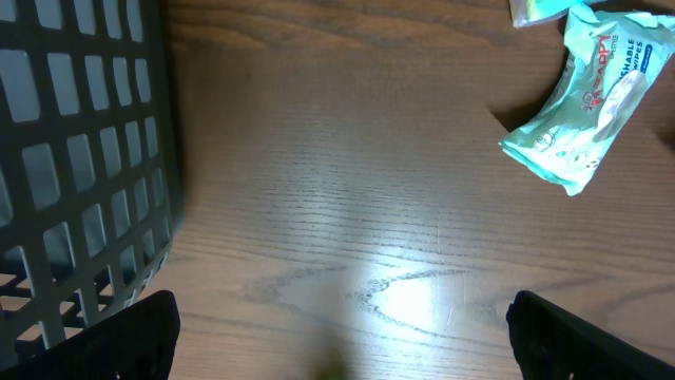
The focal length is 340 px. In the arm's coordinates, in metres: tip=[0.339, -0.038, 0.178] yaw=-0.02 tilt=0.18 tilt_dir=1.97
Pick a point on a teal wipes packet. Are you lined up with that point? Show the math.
Teal wipes packet: at (619, 43)
Spot straight below the gripper: (356, 164)
Gap right in the picture ≈ 0.151 m
Gap up in the picture ≈ 0.087 m
Picture right, in the arm's axes = (cos(yaw), sin(yaw)) = (cos(-0.02), sin(-0.02)) = (1.000, -0.020)
Picture up, in the arm's axes = (-sin(yaw), cos(yaw)) = (0.020, 1.000)
Move = gap right × picture right + gap up × picture up = 0.151 × (1.000, -0.020) + 0.087 × (0.020, 1.000) = (0.153, 0.084) m
Target = tip + move = (0.339, -0.038) + (0.153, 0.084) = (0.492, 0.046) m
Length of the move = √(0.153² + 0.084²) = 0.175 m
Lined up (within 0.02 m)? 0.175 ≥ 0.02, so no
